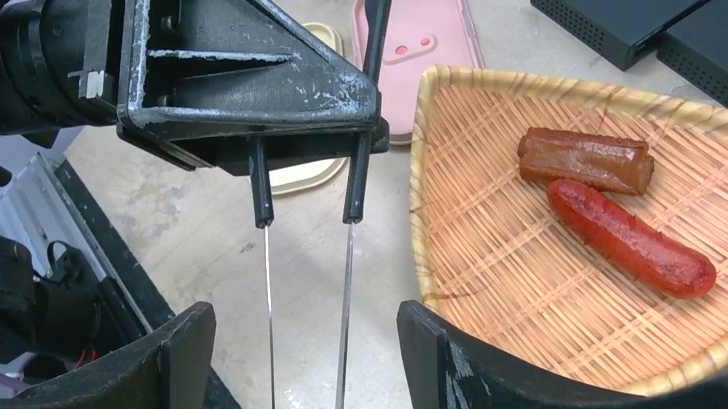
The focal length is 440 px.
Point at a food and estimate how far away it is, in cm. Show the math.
Pixel: (670, 267)
Edges: (614, 262), (640, 220)
Span in pixels = sqrt((640 - 614)^2 + (262 - 220)^2) = 49 px
Real span ≈ 2.6 cm
Distance = focal length * real span / span in pixels = 440 * 2.6 / 49 = 23.3 cm
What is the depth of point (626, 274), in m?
0.254
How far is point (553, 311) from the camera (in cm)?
26.2
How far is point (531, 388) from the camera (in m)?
0.073
